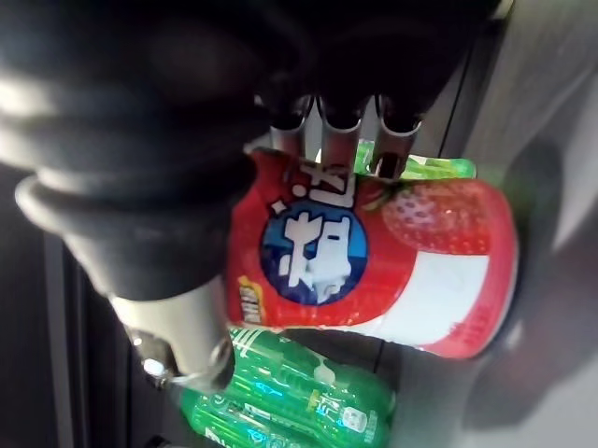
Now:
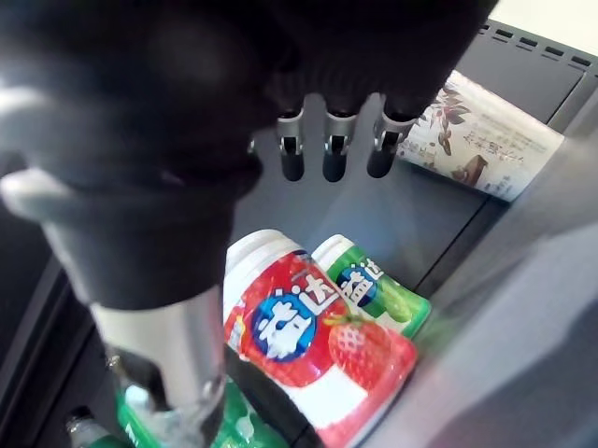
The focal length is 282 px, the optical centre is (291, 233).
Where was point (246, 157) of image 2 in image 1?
on the gripper
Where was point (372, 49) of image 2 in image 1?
on the gripper
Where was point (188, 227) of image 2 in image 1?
on the gripper
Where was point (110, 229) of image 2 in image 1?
on the gripper
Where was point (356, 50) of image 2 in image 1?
on the gripper
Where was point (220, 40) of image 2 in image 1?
on the gripper
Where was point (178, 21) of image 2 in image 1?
on the gripper
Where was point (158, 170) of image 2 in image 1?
on the gripper
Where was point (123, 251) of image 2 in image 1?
on the gripper
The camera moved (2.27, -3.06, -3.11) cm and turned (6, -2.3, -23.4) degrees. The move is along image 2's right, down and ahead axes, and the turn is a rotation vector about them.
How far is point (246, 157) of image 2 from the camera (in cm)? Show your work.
Same point in image 1: it moves with the camera, so can't triangulate
Depth by eye ≈ 6.0 cm
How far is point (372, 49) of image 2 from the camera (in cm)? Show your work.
Same point in image 1: it moves with the camera, so can't triangulate
Depth by eye ≈ 5.9 cm
